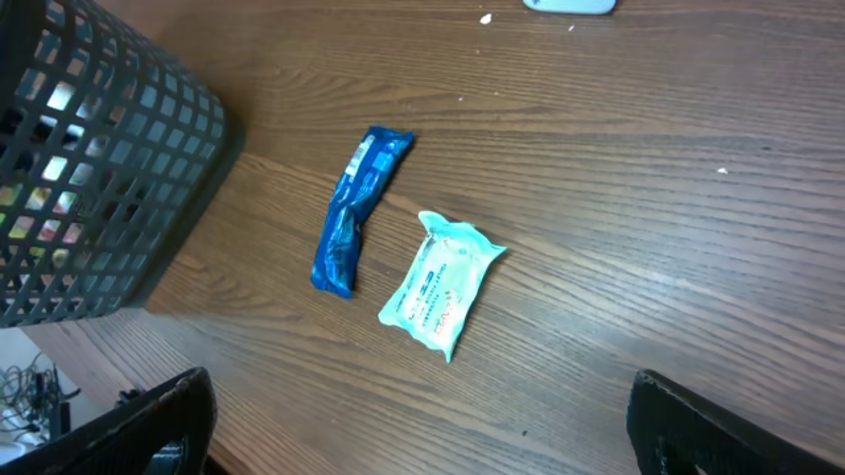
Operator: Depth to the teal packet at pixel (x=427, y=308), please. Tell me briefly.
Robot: It's 39.3 cm away.
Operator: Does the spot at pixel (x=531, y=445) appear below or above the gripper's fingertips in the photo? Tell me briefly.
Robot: In the photo, the spot at pixel (x=531, y=445) is below the gripper's fingertips.
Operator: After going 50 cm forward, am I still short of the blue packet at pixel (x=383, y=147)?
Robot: Nope
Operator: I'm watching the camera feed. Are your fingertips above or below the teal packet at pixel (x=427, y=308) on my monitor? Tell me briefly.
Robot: In the photo, the fingertips are below the teal packet at pixel (x=427, y=308).
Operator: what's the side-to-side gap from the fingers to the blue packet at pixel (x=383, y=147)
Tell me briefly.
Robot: 3.9 cm left, approximately.
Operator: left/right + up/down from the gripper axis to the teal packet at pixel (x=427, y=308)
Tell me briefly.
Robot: It's 0.6 cm right and 15.3 cm down.
